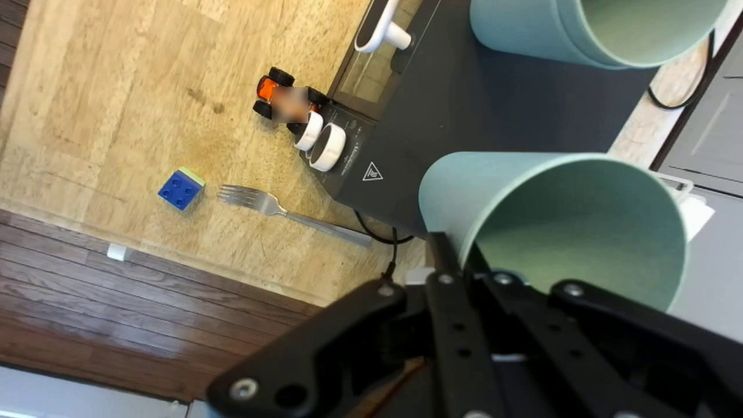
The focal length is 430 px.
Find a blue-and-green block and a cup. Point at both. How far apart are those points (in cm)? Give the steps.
Blue-and-green block: pixel (184, 184), depth ≈ 46.7 cm
Cup: pixel (607, 33), depth ≈ 24.6 cm
Gap in the image plane ≈ 35.1 cm
Depth gap = 46.7 - 24.6 = 22.1 cm
Distance = √(gap in the image plane² + depth gap²) = √(35.1² + 22.1²) = 41.5 cm
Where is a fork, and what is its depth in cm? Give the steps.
Location: (248, 198)
Edge pixels: (220, 189), (371, 237)
Apparent size = √((371 - 220)² + (237 - 189)²) = 158 px
Real size ≈ 20.0 cm
Depth = focal length × real size / apparent size = 430 × 20.0 / 158 = 54.4 cm
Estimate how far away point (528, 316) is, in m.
0.101
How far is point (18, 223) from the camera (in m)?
1.295
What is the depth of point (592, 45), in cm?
19.5
